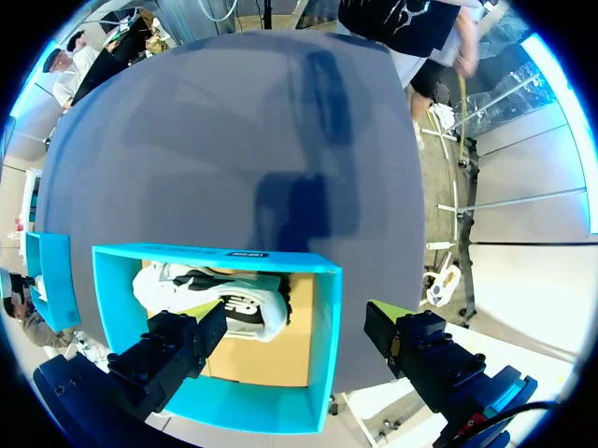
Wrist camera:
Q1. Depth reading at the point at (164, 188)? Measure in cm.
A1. 33.0

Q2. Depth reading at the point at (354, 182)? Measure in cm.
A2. 35.2

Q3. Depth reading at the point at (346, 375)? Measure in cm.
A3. 33.7

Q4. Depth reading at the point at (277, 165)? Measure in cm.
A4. 34.5

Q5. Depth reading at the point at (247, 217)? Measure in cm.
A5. 33.8

